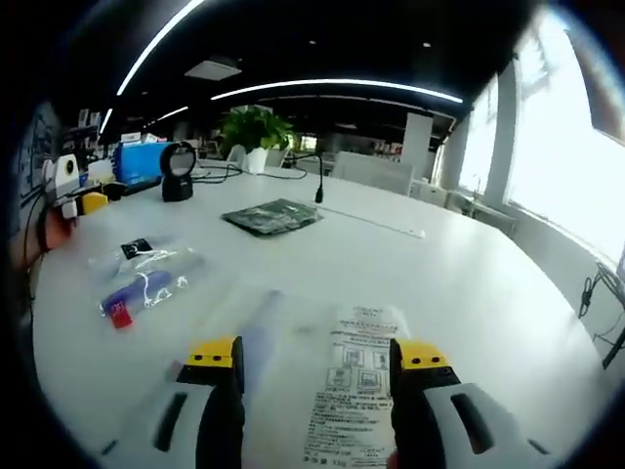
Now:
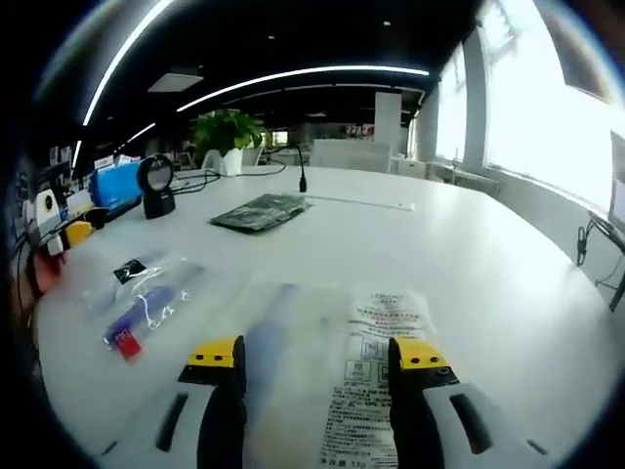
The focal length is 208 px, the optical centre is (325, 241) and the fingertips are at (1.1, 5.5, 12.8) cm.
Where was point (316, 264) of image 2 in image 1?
[314, 276]
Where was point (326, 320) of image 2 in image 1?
[309, 332]
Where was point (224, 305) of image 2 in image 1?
[218, 300]
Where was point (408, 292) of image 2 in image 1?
[389, 308]
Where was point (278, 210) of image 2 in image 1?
[289, 217]
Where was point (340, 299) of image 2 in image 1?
[324, 310]
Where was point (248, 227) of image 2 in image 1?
[256, 229]
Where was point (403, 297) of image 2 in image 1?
[383, 311]
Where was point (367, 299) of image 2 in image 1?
[349, 311]
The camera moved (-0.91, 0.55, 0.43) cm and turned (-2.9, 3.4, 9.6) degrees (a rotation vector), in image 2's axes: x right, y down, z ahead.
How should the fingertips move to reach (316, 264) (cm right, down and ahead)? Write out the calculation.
Same point in image 1: (314, 276)
Lens distortion: small
With the camera's turn undone = (314, 276) rotated by (2.9, -3.4, -9.6) degrees = (307, 268)
Disparity in x = 307 - 316 = -9 px, too small to triangulate
Depth ≈ 21.5 cm
Right of the camera = (x - centre x) * depth / focal length = (316 - 325) * 21.5 / 208 = -0.9 cm
Down from the camera = (y - centre y) * depth / focal length = (264 - 241) * 21.5 / 208 = 2.4 cm
Offset = (right, down, depth) - fingertips = (-0.9, 2.4, 21.5) - (1.1, 5.5, 12.8) = (-2.0, -3.1, 8.7) cm
Would the fingertips close on that exact spot? no
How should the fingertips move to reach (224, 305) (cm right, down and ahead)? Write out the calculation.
Same point in image 1: (218, 300)
Lens distortion: too large to triangulate
Depth ≈ 15.3 cm
Right of the camera ≈ -8.5 cm
Down from the camera ≈ 5.4 cm
Offset = (right, down, depth) - fingertips = (-8.5, 5.4, 15.3) - (1.1, 5.5, 12.8) = (-9.6, -0.1, 2.5) cm
Would the fingertips close on that exact spot? no
